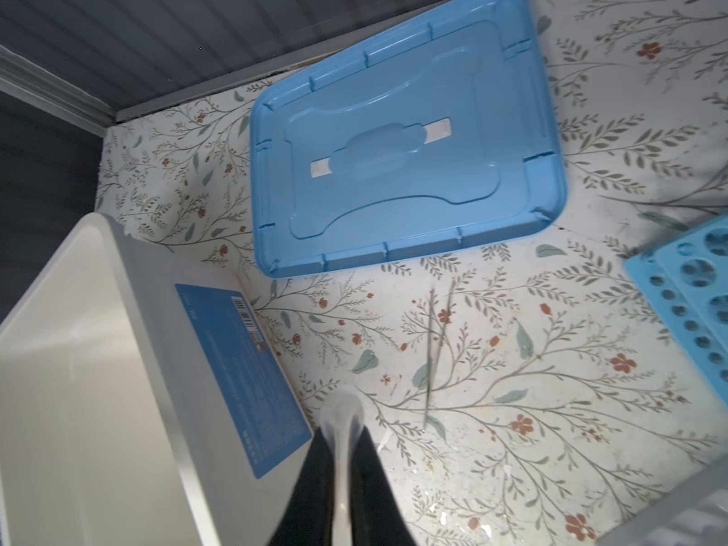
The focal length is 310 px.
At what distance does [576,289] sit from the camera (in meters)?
0.28

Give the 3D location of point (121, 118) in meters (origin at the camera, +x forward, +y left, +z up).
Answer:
(0.573, 0.487, 0.289)

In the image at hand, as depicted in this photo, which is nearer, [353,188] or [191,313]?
[191,313]

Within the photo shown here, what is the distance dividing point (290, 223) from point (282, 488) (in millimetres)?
259

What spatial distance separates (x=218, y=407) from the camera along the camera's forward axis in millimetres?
240

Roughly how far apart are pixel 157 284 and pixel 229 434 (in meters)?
0.14

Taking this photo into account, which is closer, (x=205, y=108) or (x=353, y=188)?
(x=353, y=188)

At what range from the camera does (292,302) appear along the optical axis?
0.37m

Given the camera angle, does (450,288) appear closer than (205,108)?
Yes

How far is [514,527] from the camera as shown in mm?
274

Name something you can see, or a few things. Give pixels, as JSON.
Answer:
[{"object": "clear pipette", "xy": [342, 421]}]

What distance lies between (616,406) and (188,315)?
1.202 feet

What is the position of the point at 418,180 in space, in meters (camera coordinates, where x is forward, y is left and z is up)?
(0.327, -0.056, 0.092)

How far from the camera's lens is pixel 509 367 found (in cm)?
28.7

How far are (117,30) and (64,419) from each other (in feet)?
1.59

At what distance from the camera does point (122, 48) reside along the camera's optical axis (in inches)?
17.08

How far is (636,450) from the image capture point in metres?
0.25

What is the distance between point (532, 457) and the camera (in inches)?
10.82
